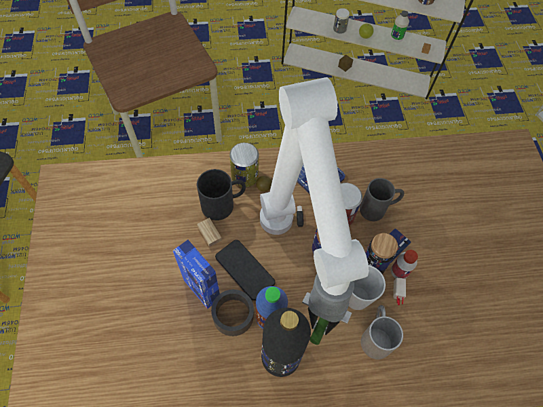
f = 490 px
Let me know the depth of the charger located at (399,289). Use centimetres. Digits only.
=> 114.8
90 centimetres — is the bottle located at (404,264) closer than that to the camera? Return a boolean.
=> false
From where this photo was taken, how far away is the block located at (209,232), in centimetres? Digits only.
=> 121.5
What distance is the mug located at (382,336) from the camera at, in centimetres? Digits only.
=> 111.9
